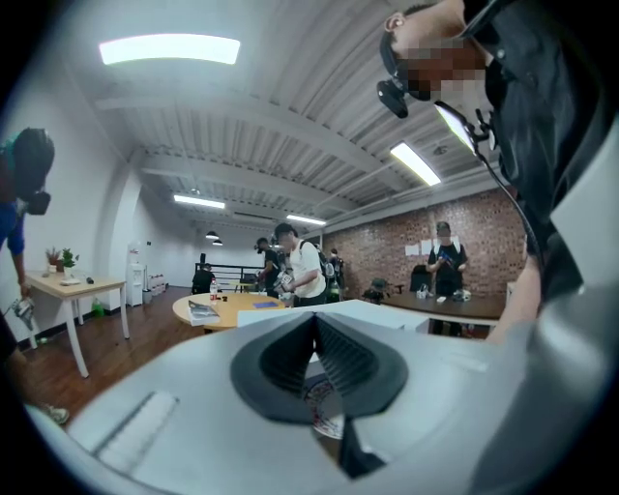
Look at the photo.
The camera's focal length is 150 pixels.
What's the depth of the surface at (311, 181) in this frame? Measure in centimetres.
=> About 302.0cm.
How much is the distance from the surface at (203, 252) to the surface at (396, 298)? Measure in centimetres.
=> About 532.2cm.
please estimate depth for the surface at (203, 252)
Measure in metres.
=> About 4.249m.
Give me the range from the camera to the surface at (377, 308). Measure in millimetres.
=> About 418mm.
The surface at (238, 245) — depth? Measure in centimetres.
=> About 461.0cm.
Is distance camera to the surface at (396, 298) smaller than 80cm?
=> No.
